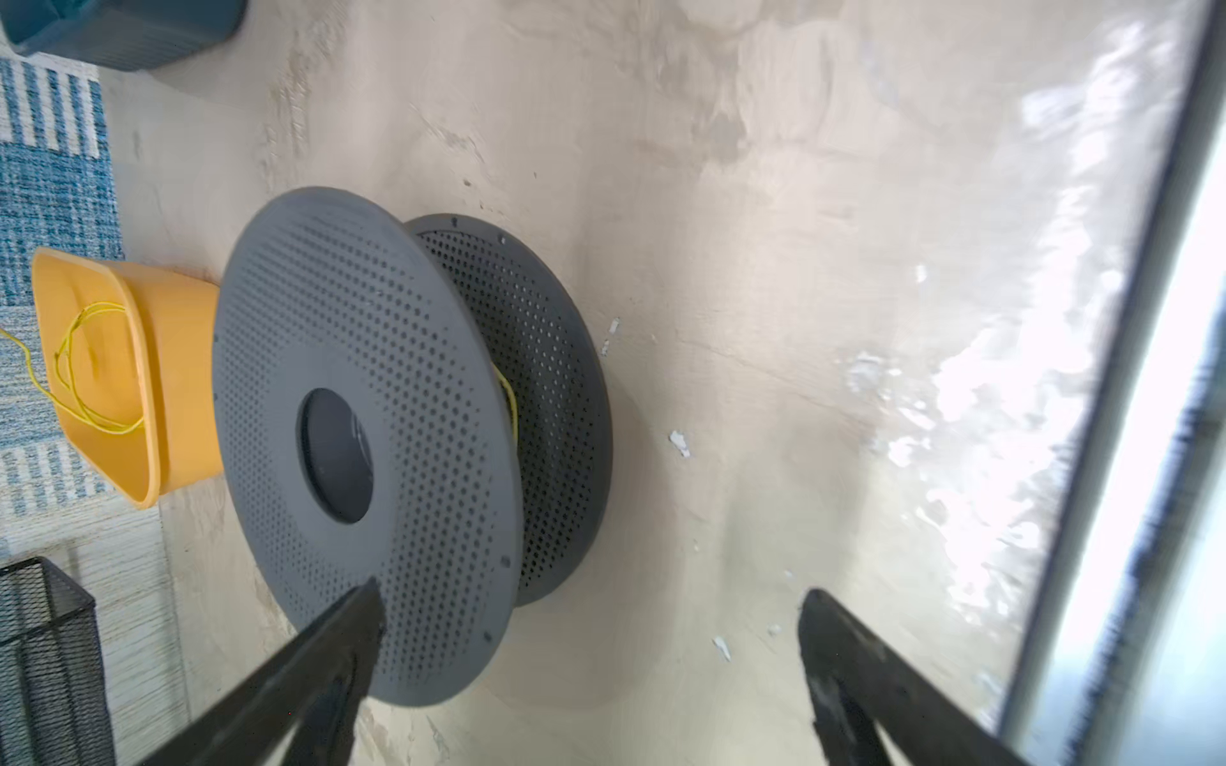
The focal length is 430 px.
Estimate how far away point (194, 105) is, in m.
0.328
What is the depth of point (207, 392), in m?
0.311
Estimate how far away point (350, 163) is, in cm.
24.8
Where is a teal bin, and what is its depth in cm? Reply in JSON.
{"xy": [129, 36], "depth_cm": 27.2}
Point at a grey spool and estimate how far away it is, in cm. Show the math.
Pixel: (538, 341)
Edge pixels: (481, 221), (581, 560)
Apparent span = sqrt((581 - 481)^2 + (560 - 221)^2) = 353 px
True span: about 15.6 cm
Distance = focal length * true span / apparent span = 430 * 15.6 / 353 = 19.0 cm
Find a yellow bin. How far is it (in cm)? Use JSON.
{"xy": [142, 355], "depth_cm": 27.3}
